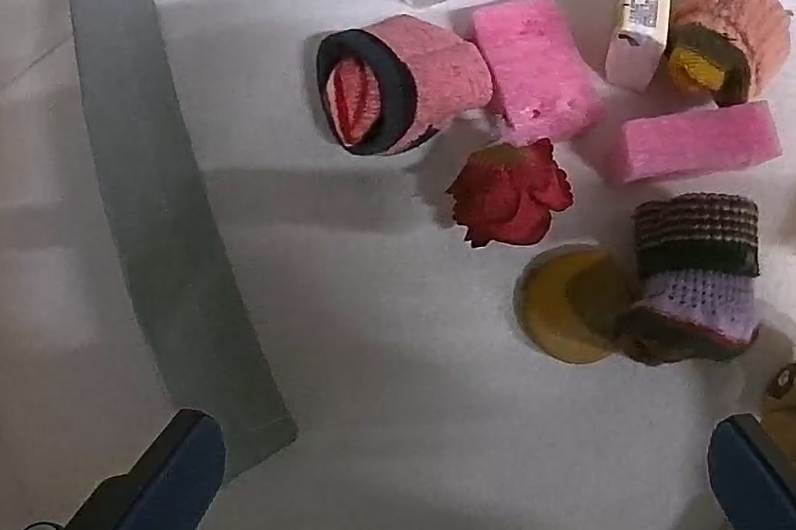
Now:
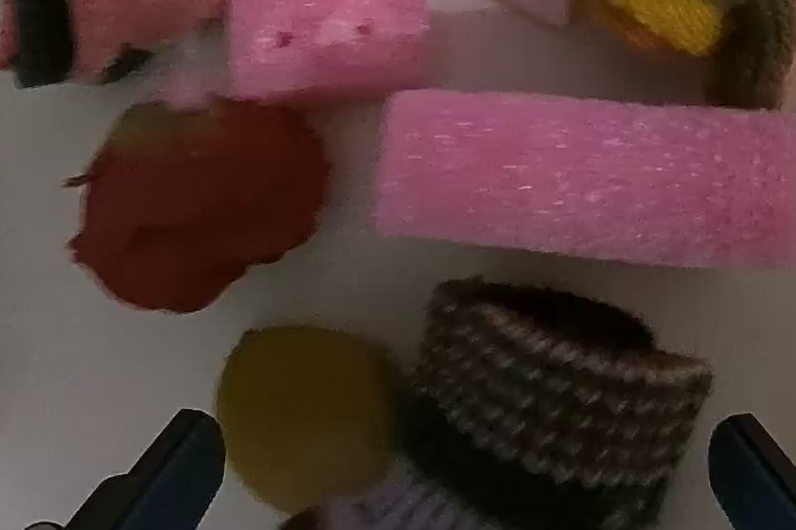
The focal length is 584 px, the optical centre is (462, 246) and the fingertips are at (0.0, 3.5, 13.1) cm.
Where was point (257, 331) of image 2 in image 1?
[538, 257]
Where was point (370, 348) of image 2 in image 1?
[601, 246]
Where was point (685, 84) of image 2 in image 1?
[709, 100]
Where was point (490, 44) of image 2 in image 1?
[617, 102]
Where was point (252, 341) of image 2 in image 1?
[538, 262]
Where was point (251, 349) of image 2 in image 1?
[543, 265]
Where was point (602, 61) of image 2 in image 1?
[665, 102]
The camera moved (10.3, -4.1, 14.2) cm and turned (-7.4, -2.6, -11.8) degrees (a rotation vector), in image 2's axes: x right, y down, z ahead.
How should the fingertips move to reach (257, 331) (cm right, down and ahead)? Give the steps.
Same point in image 1: (538, 257)
Lens distortion: small
Corrected for the turn = (538, 257) rotated by (7.4, 2.6, 11.8) degrees = (569, 200)
Parallax in x = 569 − 257 = 312 px
Pixels from centre = 569 − 462 = 107 px
Depth = (focal length × move right − pixels from centre × move ahead) / parallax = (584 × 10.3 − 107 × 14.2) / 312 = (6015.2 − 1519.4) / 312 = 4495.8 / 312 = 14.4 cm
Right of the camera ≈ -5.3 cm
Down from the camera ≈ 2.2 cm
From the fingertips = (right, down, depth) − fingertips = (-5.3, 2.2, 14.4) − (0.0, 3.5, 13.1) = (-5.3, -1.3, 1.3) cm
Would the fingertips close on that exact spot? no
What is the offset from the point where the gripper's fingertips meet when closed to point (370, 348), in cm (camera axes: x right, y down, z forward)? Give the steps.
Same point in image 1: (601, 246)
Lens distortion: small
Corrected for the turn = (601, 246) rotated by (7.4, 2.6, 11.8) degrees = (635, 202)
Parallax in x = 635 − 370 = 265 px
Pixels from centre = 635 − 462 = 173 px
Depth = (focal length × move right − pixels from centre × move ahead) / parallax = (584 × 10.3 − 173 × 14.2) / 265 = (6015.2 − 2456.6) / 265 = 3558.6 / 265 = 13.4 cm
Right of the camera = (x − centre x) × depth / focal length = (370 − 462) × 13.4 / 584 = -2.1 cm
Down from the camera = (y − centre y) × depth / focal length = (348 − 246) × 13.4 / 584 = 2.3 cm
From the fingertips = (right, down, depth) − fingertips = (-2.1, 2.3, 13.4) − (0.0, 3.5, 13.1) = (-2.1, -1.2, 0.3) cm
Would the fingertips close on that exact spot? maybe
